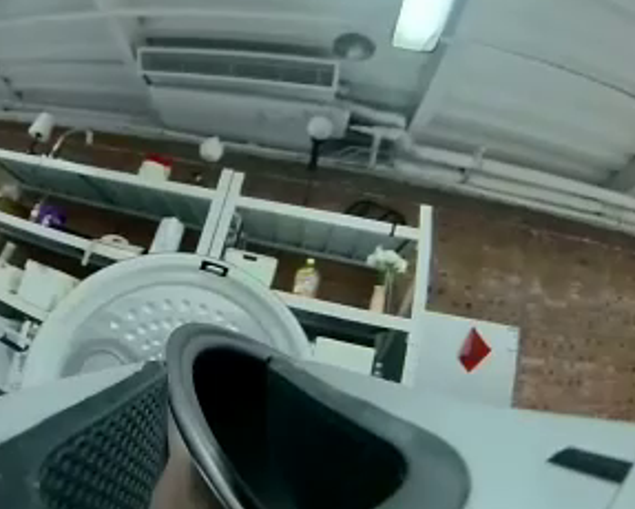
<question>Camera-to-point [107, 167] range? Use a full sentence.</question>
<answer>The z-distance from the camera to point [107, 167] is 2.16 meters.</answer>
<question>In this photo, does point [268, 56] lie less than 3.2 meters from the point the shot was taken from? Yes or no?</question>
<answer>Yes.</answer>
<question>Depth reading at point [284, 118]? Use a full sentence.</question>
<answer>The depth of point [284, 118] is 1.98 meters.</answer>
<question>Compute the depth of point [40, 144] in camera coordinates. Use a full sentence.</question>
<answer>Point [40, 144] lies at roughly 1.72 meters from the camera.</answer>
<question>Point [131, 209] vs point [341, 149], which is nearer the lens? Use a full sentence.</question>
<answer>Comparing point [131, 209] with point [341, 149], the nearer to the camera is point [131, 209].</answer>
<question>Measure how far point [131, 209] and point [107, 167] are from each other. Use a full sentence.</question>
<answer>From point [131, 209] to point [107, 167] it is 0.55 meters.</answer>
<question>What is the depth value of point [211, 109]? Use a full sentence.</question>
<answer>The camera sees point [211, 109] at a depth of 1.96 meters.</answer>
